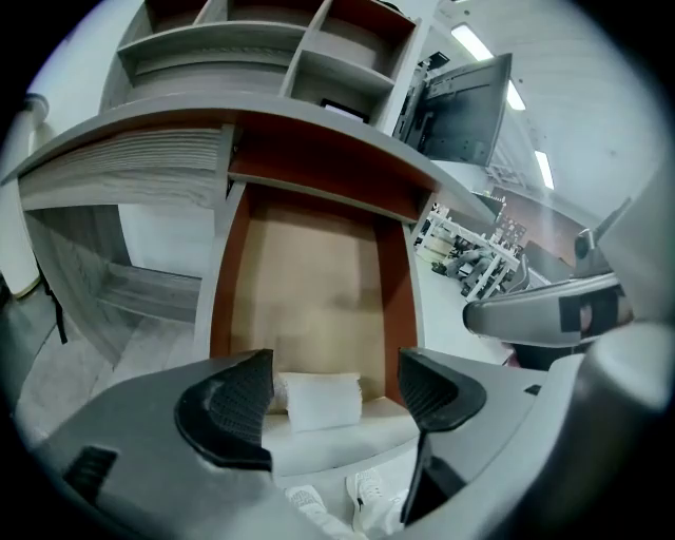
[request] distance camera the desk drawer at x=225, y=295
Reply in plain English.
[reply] About 0.114m from the camera.
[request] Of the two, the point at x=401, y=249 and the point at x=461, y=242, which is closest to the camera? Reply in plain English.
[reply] Going with the point at x=401, y=249.
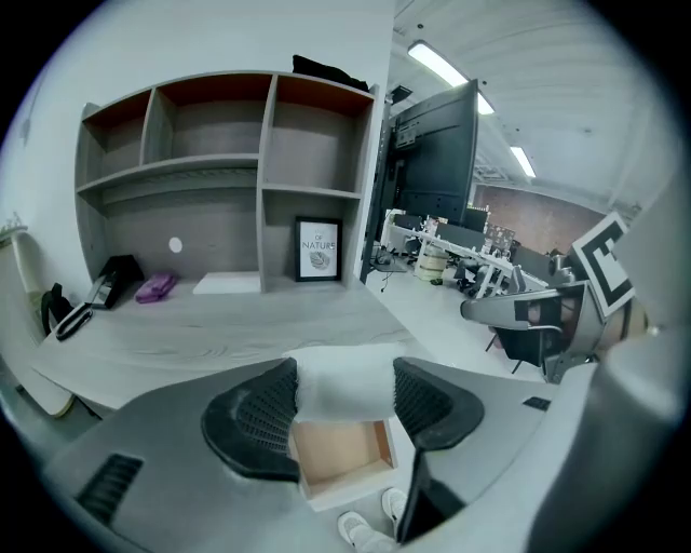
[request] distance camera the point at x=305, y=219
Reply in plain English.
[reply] About 0.487m from the camera.
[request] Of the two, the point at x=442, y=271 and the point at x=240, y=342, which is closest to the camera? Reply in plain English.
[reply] Going with the point at x=240, y=342.
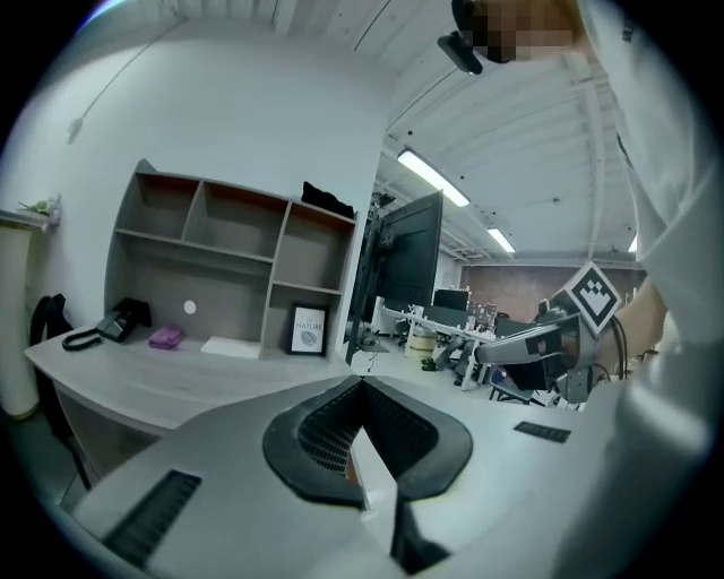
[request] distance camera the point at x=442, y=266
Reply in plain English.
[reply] About 4.156m from the camera.
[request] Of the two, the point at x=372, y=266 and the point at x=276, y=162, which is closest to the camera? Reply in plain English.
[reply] Going with the point at x=276, y=162.
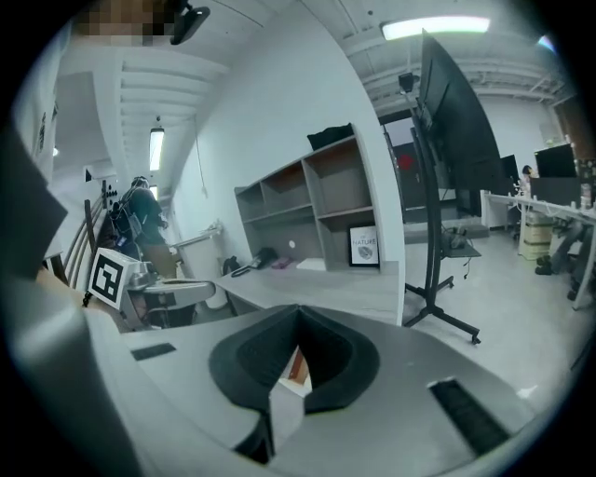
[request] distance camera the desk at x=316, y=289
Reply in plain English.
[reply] About 0.538m from the camera.
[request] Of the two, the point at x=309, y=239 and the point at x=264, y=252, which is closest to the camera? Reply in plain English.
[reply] Going with the point at x=309, y=239.
